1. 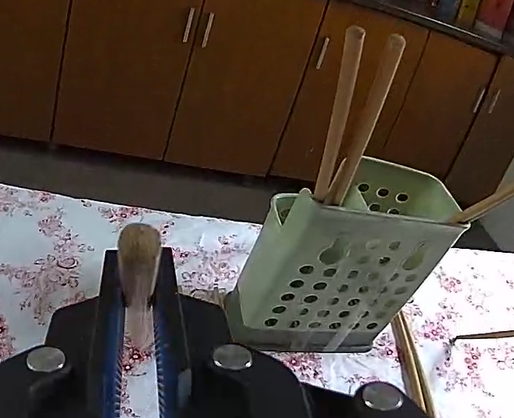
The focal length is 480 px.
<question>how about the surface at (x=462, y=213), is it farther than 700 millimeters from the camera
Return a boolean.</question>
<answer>false</answer>
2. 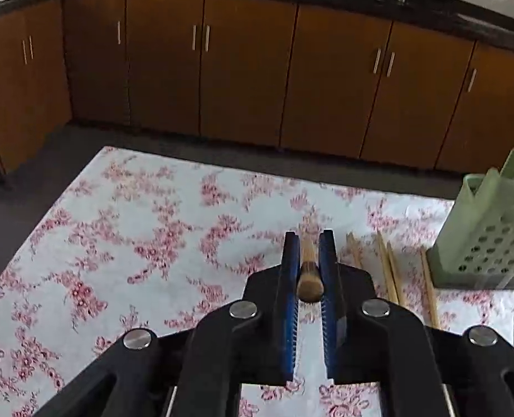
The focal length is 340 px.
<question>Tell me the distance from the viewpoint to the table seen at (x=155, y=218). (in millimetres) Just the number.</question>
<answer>359</answer>
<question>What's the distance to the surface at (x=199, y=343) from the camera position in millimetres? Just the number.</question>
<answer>70</answer>
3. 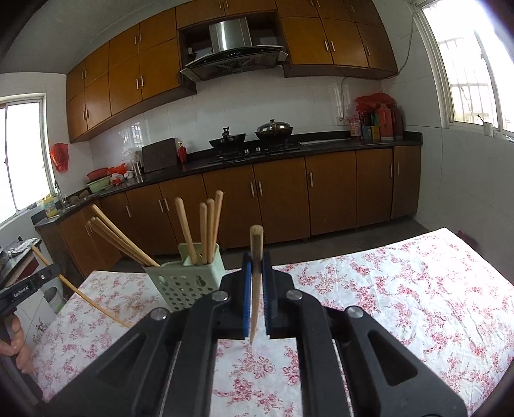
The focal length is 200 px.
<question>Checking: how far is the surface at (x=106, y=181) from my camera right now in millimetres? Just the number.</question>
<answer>1745</answer>
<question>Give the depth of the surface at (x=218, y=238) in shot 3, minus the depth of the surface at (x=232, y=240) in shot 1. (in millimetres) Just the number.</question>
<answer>1153</answer>
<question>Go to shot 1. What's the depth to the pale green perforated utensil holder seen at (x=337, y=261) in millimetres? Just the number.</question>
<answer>308</answer>
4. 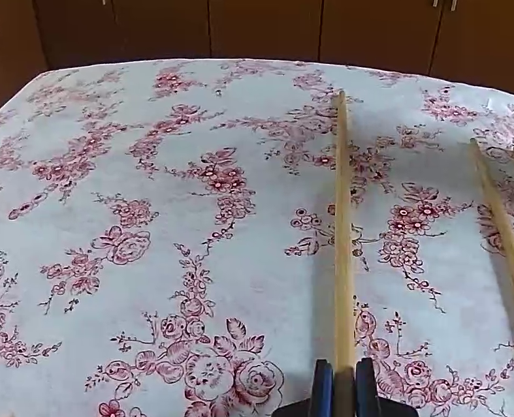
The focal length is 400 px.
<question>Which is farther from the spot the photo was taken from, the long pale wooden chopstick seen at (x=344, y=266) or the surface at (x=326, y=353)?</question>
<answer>long pale wooden chopstick seen at (x=344, y=266)</answer>
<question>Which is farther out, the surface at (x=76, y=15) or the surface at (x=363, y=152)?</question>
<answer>surface at (x=76, y=15)</answer>
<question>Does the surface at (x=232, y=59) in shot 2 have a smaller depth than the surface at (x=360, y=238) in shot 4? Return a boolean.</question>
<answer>false</answer>
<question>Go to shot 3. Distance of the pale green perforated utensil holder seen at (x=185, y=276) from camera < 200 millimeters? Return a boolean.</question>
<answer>false</answer>
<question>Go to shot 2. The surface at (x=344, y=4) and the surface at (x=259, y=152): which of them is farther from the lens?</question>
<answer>surface at (x=259, y=152)</answer>
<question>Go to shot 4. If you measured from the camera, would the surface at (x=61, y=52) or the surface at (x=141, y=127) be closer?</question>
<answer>surface at (x=141, y=127)</answer>
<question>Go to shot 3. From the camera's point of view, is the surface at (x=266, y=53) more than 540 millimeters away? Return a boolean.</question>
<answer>true</answer>
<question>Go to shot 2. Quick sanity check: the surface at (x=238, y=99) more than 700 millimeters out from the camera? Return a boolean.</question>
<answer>true</answer>
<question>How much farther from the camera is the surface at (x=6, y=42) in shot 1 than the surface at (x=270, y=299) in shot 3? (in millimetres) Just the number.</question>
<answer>1120</answer>
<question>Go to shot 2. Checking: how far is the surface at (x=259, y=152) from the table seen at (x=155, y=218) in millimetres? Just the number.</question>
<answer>1288</answer>
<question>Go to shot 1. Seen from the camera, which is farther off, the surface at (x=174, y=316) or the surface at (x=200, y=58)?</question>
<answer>surface at (x=200, y=58)</answer>
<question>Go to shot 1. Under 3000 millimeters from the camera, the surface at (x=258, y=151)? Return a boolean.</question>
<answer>true</answer>
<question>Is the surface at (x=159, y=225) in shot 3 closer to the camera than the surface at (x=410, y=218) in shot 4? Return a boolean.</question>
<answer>false</answer>
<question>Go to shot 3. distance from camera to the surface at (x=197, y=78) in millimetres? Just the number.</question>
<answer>1507</answer>
